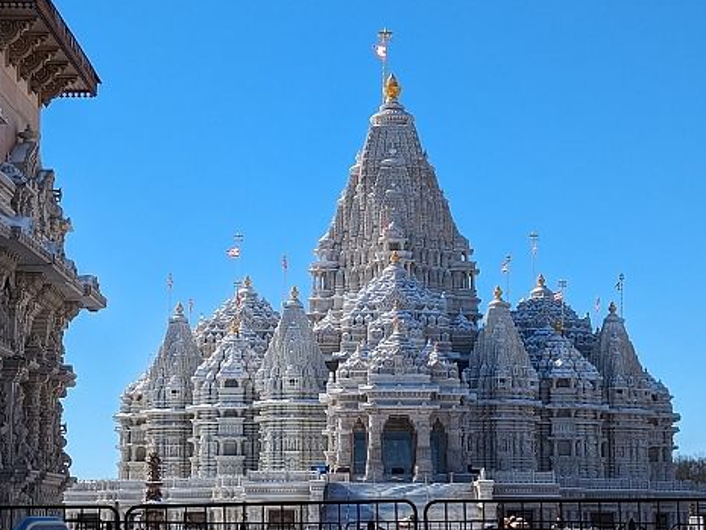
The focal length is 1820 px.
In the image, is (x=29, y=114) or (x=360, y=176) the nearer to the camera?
(x=29, y=114)

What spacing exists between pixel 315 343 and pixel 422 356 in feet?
19.1

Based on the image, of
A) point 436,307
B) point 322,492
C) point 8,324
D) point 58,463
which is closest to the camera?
point 8,324

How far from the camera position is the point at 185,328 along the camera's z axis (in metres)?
76.6

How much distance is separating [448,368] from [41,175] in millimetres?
40850

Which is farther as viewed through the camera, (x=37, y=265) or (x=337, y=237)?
(x=337, y=237)

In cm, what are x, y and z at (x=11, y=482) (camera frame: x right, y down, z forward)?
(-472, 300, 2513)

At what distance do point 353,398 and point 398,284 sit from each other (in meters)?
6.88

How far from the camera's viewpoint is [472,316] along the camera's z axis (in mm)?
77029

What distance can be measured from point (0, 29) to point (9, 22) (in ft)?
0.76

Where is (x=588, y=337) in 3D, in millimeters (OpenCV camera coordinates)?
(10295, 3188, 79749)

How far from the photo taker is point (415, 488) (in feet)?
200

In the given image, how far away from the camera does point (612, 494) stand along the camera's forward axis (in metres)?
68.6

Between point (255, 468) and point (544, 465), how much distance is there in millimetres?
11356

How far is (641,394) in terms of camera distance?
7581 cm

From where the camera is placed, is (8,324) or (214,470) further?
(214,470)

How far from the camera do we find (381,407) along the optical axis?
65361 millimetres

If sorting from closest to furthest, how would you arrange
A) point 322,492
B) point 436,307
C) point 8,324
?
point 8,324 → point 322,492 → point 436,307

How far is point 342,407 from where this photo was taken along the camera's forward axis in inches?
2627

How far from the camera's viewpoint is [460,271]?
256 feet

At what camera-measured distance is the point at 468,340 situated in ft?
245

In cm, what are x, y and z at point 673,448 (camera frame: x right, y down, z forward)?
(1374, 788, 7819)

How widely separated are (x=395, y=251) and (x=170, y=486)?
14.5m
